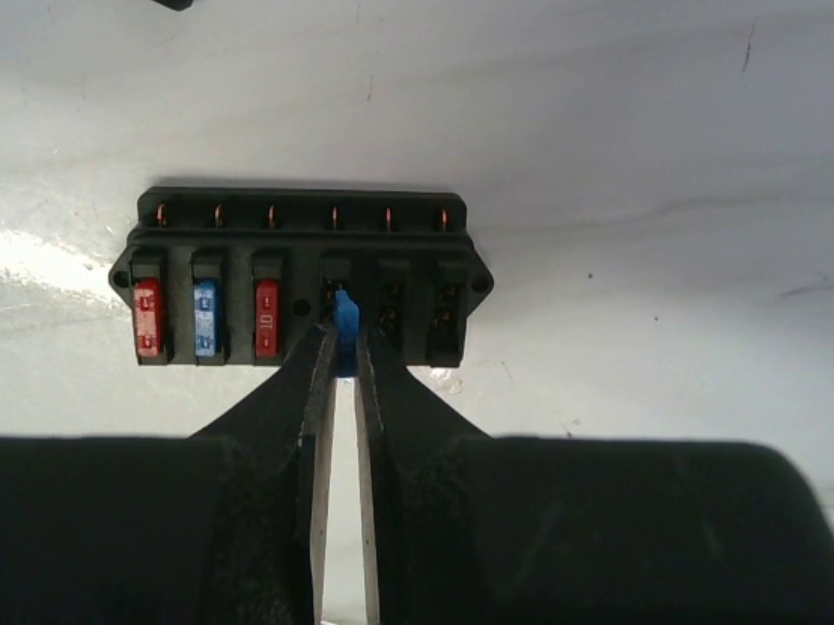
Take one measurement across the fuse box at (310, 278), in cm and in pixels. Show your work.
Physical size: about 11.1 cm
Edges: (110, 274), (492, 282)
Size in the image = sqrt((492 - 110)^2 + (282 - 274)^2) = 382 px
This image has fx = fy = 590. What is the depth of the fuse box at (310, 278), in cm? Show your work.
Distance from the camera = focal length * physical size / size in the image = 590 * 11.1 / 382 = 17.1 cm
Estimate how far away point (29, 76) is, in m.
0.16
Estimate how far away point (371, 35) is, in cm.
16.1
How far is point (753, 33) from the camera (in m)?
0.17
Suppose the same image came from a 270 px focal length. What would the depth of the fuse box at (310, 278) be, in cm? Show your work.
Distance from the camera = focal length * physical size / size in the image = 270 * 11.1 / 382 = 7.8 cm
